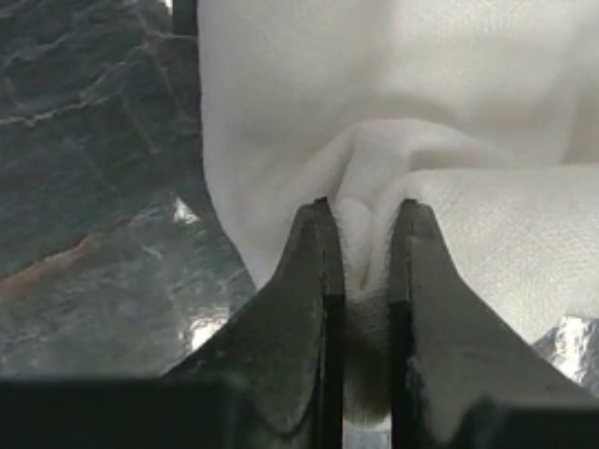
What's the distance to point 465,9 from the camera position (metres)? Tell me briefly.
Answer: From the viewpoint of this photo, point 465,9 is 0.159 metres away.
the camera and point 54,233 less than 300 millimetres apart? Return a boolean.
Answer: True
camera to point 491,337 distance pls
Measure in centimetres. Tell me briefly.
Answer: In camera coordinates, point 491,337 has a depth of 8.9 centimetres.
